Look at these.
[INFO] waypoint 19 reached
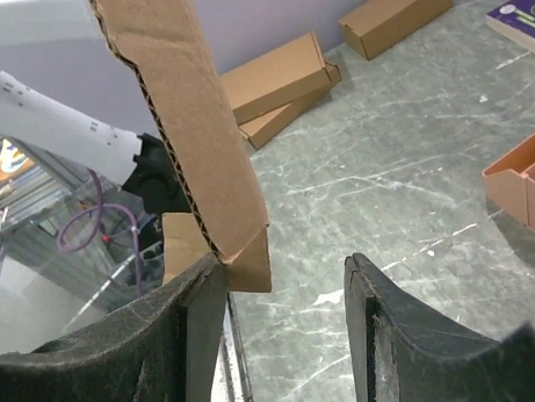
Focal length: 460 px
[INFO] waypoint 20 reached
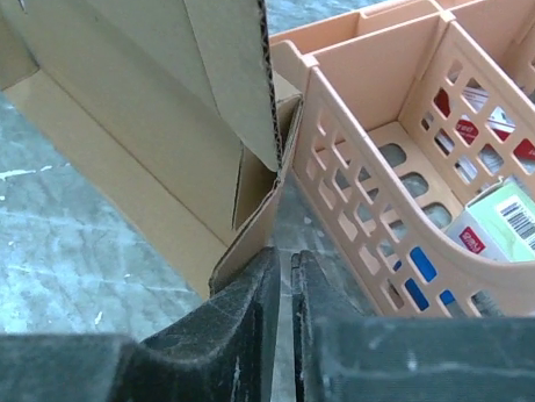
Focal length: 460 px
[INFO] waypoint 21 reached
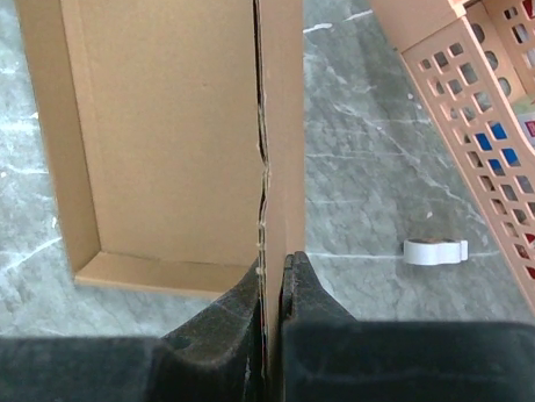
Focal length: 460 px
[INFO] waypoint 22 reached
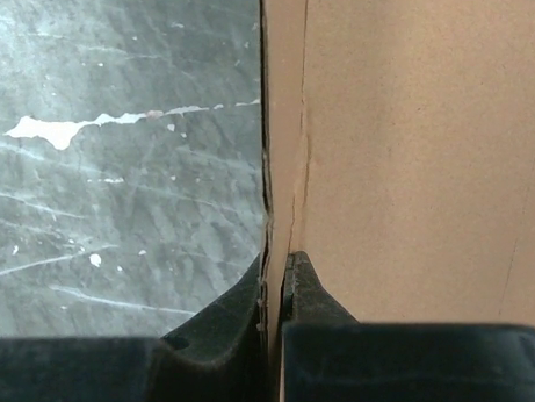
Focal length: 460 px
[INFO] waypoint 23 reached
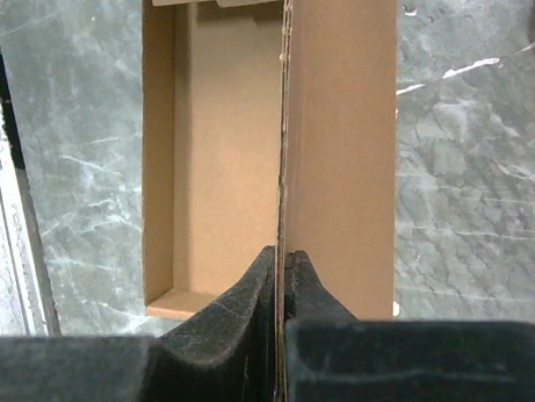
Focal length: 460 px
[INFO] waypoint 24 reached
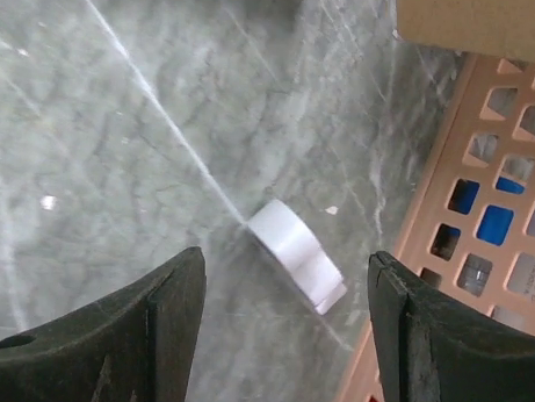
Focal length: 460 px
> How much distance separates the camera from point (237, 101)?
~6.8 inches.
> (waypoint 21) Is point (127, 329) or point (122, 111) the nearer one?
Point (122, 111).
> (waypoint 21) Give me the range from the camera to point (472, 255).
~14.1 inches.
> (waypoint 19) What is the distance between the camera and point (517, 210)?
~18.9 inches.
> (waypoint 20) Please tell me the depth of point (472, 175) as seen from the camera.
~9.9 inches.
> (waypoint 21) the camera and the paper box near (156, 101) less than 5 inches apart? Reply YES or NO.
NO.
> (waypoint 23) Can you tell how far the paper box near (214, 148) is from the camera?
~11.1 inches.
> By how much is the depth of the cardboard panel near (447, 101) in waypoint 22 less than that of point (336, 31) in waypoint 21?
6.3 inches.
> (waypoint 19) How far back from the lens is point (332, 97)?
~31.0 inches.
